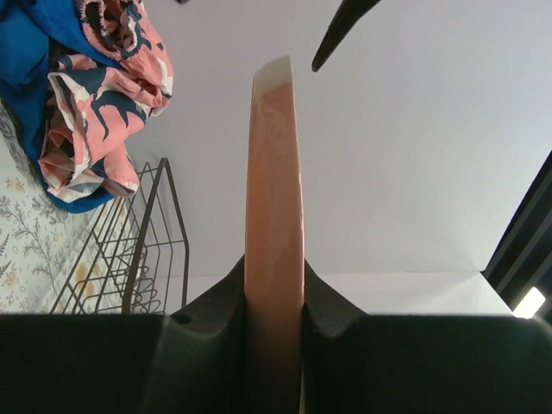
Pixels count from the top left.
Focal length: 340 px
[request] What's the z-distance of point 194,81 from the camera?
A. 60.5 centimetres
B. 42.6 centimetres
[reply] A
[request] depth from camera for point 521,221
A. 115.3 centimetres
B. 204.2 centimetres
[reply] B
[request] What is the distance between point 348,378 and point 334,254, measured point to point?
A. 40.1 centimetres
B. 59.3 centimetres
C. 130.1 centimetres
D. 87.9 centimetres
[reply] D
[request] Taking 300 centimetres as the threshold, is point 516,267 beyond it from the camera?
A. No
B. Yes
[reply] A
[request] How far away from the viewer does point 275,148 sit?
A. 37.4 centimetres
B. 19.5 centimetres
C. 5.3 centimetres
D. 10.1 centimetres
[reply] D
[request] What is the distance between the camera and point 348,378?
A. 6.4 centimetres
B. 4.0 centimetres
[reply] B
[request] What's the distance to point 469,69 from the camera position?
A. 105.8 centimetres
B. 63.4 centimetres
C. 38.0 centimetres
[reply] B
[request] Please tell me the depth of point 334,254 as seen from the camera.
A. 43.3 centimetres
B. 90.1 centimetres
C. 187.7 centimetres
D. 20.8 centimetres
[reply] B
